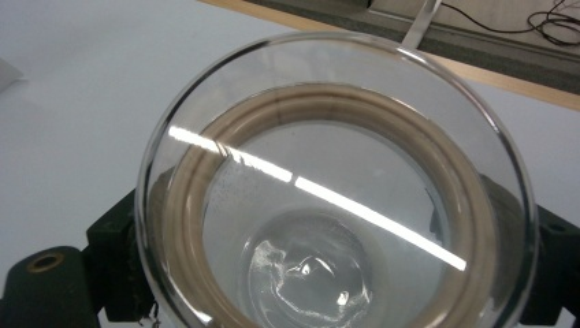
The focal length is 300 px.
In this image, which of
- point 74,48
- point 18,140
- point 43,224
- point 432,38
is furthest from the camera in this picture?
point 432,38

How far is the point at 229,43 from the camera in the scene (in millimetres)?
277

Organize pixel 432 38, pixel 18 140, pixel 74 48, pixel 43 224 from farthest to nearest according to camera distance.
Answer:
pixel 432 38 → pixel 74 48 → pixel 18 140 → pixel 43 224

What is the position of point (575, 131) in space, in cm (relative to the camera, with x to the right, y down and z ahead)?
(20.5, -2.3, 21.2)

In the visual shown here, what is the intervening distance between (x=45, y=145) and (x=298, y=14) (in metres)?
1.48

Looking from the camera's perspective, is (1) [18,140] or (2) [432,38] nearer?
(1) [18,140]

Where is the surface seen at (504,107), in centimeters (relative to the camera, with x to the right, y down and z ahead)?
(16.4, -4.3, 22.6)

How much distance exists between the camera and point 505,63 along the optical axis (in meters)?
1.28

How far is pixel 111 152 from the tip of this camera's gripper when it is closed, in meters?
0.17

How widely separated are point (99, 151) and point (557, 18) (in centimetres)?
204.0

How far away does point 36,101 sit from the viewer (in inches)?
9.28

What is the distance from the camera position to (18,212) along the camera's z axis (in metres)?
0.18

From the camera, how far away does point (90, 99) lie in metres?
0.24

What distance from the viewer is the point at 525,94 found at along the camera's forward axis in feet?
0.82

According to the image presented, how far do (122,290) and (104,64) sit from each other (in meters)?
0.25

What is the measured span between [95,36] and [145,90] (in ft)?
0.34

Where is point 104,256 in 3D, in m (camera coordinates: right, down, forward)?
(-0.043, 0.022, 0.069)

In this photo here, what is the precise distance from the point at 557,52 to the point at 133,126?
177.1cm

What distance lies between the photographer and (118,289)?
7.2cm

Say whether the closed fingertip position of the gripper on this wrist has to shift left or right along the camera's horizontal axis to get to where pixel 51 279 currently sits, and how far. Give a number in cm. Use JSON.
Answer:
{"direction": "left", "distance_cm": 5.4}

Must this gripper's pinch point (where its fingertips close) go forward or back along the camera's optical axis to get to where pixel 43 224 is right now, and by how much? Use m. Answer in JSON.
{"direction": "forward", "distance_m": 0.066}

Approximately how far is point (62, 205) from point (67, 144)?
5.1cm

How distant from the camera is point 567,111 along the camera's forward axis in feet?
0.73

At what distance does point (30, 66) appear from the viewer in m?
0.26

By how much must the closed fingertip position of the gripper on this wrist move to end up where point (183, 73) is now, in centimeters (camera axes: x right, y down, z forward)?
(-9.9, -8.4, 14.2)

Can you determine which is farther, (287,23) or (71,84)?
(287,23)

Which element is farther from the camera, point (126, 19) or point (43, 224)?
point (126, 19)
